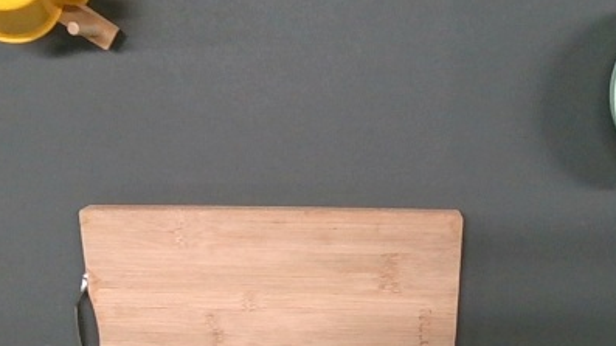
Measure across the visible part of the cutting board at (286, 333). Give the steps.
Actual size ~ 32.5 cm
Endpoints: (98, 330), (454, 336)
Apparent size = sqrt((454 - 98)**2 + (336 - 330)**2) = 356 px
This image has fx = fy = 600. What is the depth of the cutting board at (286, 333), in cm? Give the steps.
Distance = focal length * actual size / apparent size = 600 * 32.5 / 356 = 54.8 cm
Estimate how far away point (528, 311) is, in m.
0.52
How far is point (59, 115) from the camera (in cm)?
52.1
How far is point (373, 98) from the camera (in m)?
0.49
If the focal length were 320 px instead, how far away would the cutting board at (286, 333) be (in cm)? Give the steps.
Distance = focal length * actual size / apparent size = 320 * 32.5 / 356 = 29.2 cm
